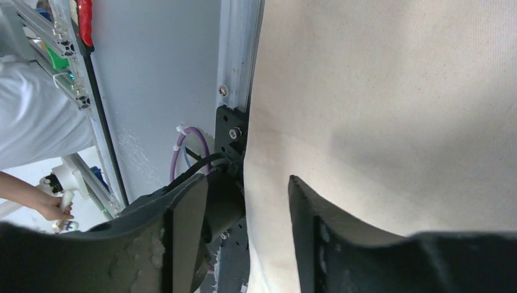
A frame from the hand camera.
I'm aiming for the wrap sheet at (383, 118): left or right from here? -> Right.
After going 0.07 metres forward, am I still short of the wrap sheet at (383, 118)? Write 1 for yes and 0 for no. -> 0
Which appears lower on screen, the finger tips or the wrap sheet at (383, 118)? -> The finger tips.
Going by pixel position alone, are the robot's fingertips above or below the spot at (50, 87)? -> Below.
